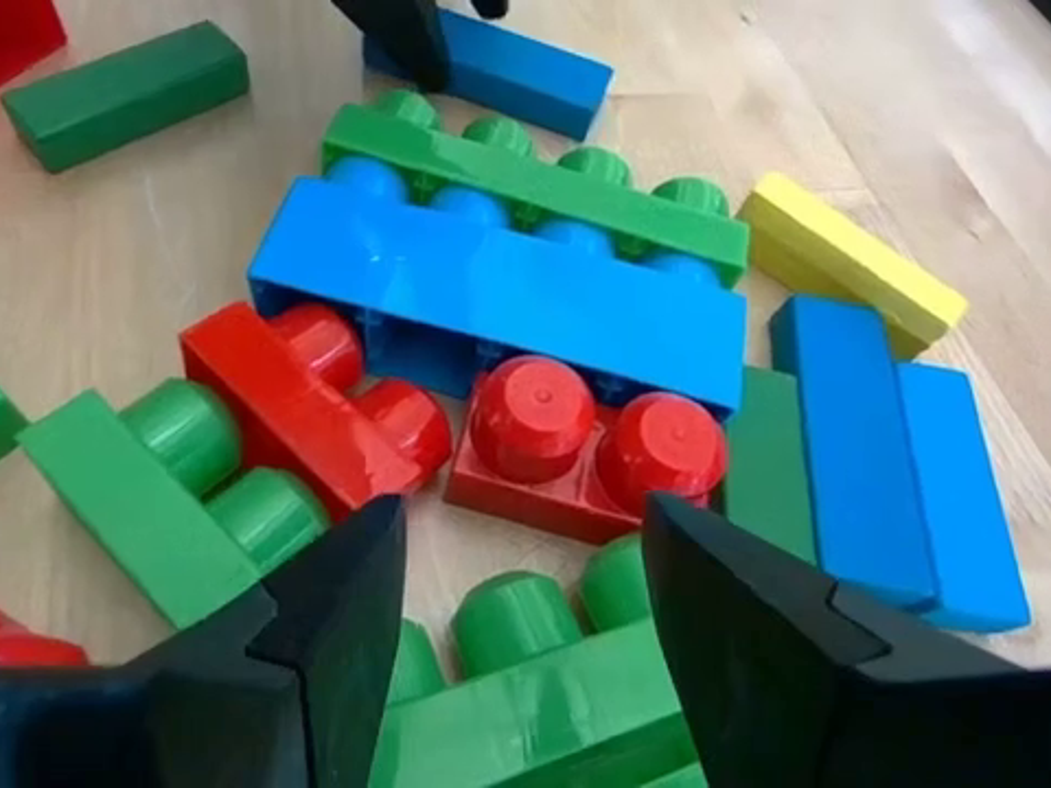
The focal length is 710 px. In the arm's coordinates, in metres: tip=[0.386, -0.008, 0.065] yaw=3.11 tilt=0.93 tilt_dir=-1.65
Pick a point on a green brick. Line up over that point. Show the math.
Green brick: at (522, 657)
Where the gripper would land: (493, 611)
Gap right in the picture ~ 0.006 m
Gap up in the picture ~ -0.010 m
Picture right, in the arm's axes = (cos(yaw), sin(yaw)) = (cos(3.11), sin(3.11)) = (-1.000, 0.032)
Picture up, in the arm's axes = (-sin(yaw), cos(yaw)) = (-0.032, -1.000)
Move = gap right * picture right + gap up * picture up = 0.006 * (-1.000, 0.032) + (-0.010) * (-0.032, -1.000) = (-0.006, 0.010) m
New position = tip + move = (0.386, -0.008) + (-0.006, 0.010) = (0.380, 0.002) m
Length of the move = sqrt((-0.006)**2 + 0.010**2) = 0.012 m
Lined up before the move (within 0.02 m)? 0.012 < 0.02, so yes
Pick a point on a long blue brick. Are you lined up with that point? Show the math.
Long blue brick: at (498, 298)
Where the gripper would land: (493, 611)
Gap right in the picture ~ 0.002 m
Gap up in the picture ~ 0.076 m
Picture right, in the arm's axes = (cos(yaw), sin(yaw)) = (cos(3.11), sin(3.11)) = (-1.000, 0.032)
Picture up, in the arm's axes = (-sin(yaw), cos(yaw)) = (-0.032, -1.000)
Move = gap right * picture right + gap up * picture up = 0.002 * (-1.000, 0.032) + 0.076 * (-0.032, -1.000) = (-0.004, -0.076) m
New position = tip + move = (0.386, -0.008) + (-0.004, -0.076) = (0.382, -0.084) m
Length of the move = sqrt((-0.004)**2 + (-0.076)**2) = 0.076 m
Lined up (within 0.02 m)? 0.076 >= 0.02, so no
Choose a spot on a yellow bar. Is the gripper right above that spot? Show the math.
Yellow bar: at (848, 261)
Where the gripper would land: (493, 611)
Gap right in the picture ~ 0.113 m
Gap up in the picture ~ 0.111 m
Picture right, in the arm's axes = (cos(yaw), sin(yaw)) = (cos(3.11), sin(3.11)) = (-1.000, 0.032)
Picture up, in the arm's axes = (-sin(yaw), cos(yaw)) = (-0.032, -1.000)
Move = gap right * picture right + gap up * picture up = 0.113 * (-1.000, 0.032) + 0.111 * (-0.032, -1.000) = (-0.117, -0.107) m
New position = tip + move = (0.386, -0.008) + (-0.117, -0.107) = (0.269, -0.115) m
Length of the move = sqrt((-0.117)**2 + (-0.107)**2) = 0.159 m
Lined up (within 0.02 m)? 0.159 >= 0.02, so no
